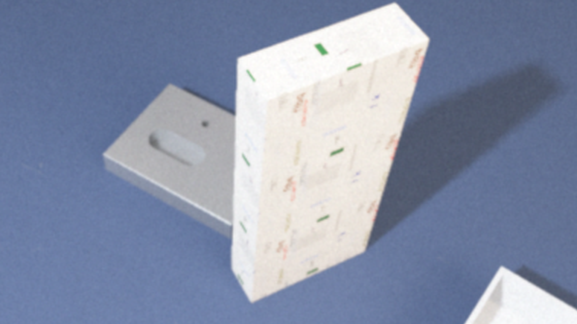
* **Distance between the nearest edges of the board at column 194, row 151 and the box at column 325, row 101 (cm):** 2 centimeters
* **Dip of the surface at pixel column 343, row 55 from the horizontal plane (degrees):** 0 deg
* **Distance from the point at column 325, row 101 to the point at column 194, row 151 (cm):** 19 centimeters
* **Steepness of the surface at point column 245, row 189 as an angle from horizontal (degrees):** 90 deg
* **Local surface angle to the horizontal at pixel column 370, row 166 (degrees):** 90 deg
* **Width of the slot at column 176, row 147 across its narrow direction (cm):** 2 centimeters
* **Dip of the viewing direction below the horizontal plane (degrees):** 53 deg
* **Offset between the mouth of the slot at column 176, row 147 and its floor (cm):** 1 centimeter
